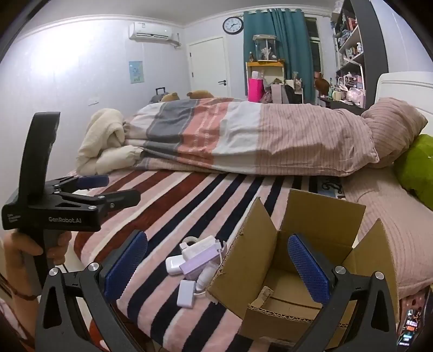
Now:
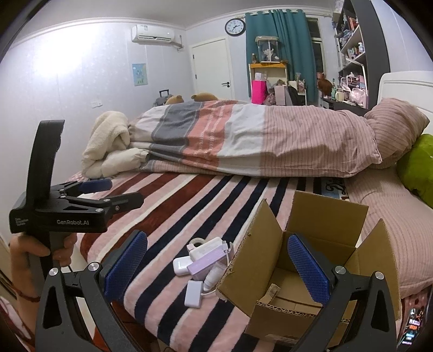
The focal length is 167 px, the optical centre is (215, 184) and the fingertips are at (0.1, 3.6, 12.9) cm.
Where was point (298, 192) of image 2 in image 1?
[293, 191]
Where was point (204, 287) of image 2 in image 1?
[196, 287]
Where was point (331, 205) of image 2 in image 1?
[327, 204]
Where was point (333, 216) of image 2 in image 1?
[330, 214]
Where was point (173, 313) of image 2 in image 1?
[166, 313]
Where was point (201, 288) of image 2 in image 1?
[194, 288]
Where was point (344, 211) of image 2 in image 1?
[341, 210]
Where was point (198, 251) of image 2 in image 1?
[191, 250]
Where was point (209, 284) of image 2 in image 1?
[202, 284]
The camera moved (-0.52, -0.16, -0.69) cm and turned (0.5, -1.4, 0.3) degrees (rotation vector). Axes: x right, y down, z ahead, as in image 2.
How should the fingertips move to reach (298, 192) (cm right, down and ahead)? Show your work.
Match in image 1: (293, 191)
Lens distortion: small
Corrected for the turn = (293, 191) rotated by (-0.5, 1.4, -0.3) degrees = (298, 192)
Parallax in x = 298 - 298 = 0 px, too small to triangulate
Depth ≈ 22.9 cm
Right of the camera ≈ 12.4 cm
Down from the camera ≈ 1.2 cm
Offset = (right, down, depth) - fingertips = (12.4, 1.2, 22.9) - (0.1, 3.6, 12.9) = (12.3, -2.4, 10.0) cm
Between the fingers? no
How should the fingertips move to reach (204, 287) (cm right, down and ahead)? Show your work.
Match in image 1: (196, 287)
Lens distortion: too large to triangulate
Depth ≈ 27.1 cm
Right of the camera ≈ -2.2 cm
Down from the camera ≈ 19.4 cm
Offset = (right, down, depth) - fingertips = (-2.2, 19.4, 27.1) - (0.1, 3.6, 12.9) = (-2.3, 15.8, 14.2) cm
Between the fingers? no
